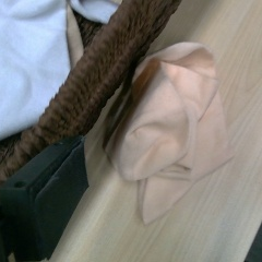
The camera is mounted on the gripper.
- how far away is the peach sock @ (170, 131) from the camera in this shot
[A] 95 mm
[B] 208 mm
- [B] 208 mm
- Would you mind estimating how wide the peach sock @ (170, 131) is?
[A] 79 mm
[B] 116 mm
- [B] 116 mm
